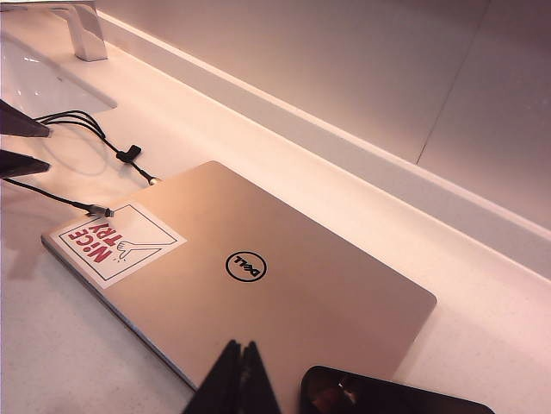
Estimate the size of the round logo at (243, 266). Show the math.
True size ≈ 3.9 cm
Edge pixels: (225, 266), (266, 266)
Size in the image = 266 - 225 = 41 px
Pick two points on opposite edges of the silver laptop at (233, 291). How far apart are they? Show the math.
True size ≈ 28.6 cm
Edge pixels: (112, 217), (371, 375)
Size in the image = sqrt((371 - 112)^2 + (375 - 217)^2) = 303 px
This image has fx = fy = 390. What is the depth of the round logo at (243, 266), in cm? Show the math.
Distance = focal length * true size / size in the image = 390 * 3.9 / 41 = 37.1 cm
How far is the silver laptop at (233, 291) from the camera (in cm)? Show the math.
Distance = focal length * true size / size in the image = 390 * 28.6 / 303 = 36.8 cm
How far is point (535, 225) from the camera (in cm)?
47.9
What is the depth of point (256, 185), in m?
0.489
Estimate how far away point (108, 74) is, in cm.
72.5
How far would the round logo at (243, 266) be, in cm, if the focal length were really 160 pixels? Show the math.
Distance = focal length * true size / size in the image = 160 * 3.9 / 41 = 15.2 cm
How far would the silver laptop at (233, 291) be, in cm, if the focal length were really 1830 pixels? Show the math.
Distance = focal length * true size / size in the image = 1830 * 28.6 / 303 = 172.7 cm
